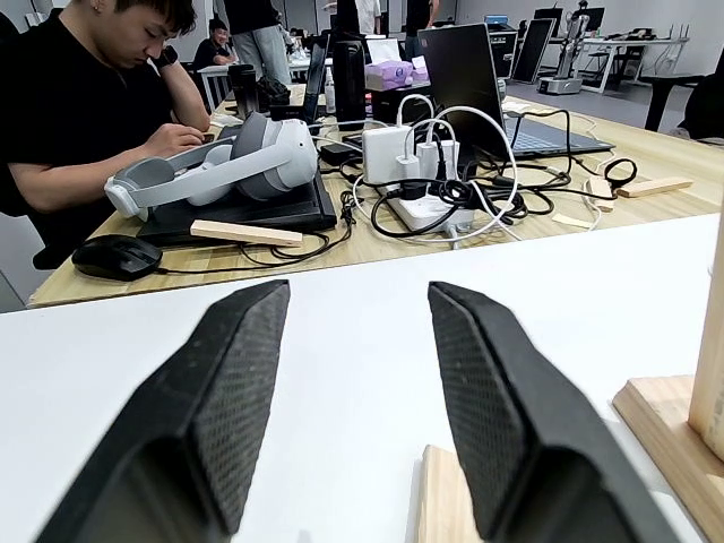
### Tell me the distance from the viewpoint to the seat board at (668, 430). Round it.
about 7in

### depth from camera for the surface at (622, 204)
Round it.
about 20in

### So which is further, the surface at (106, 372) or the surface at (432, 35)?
the surface at (432, 35)

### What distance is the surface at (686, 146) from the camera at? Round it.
about 28in

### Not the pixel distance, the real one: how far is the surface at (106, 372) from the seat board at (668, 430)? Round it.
about 15in

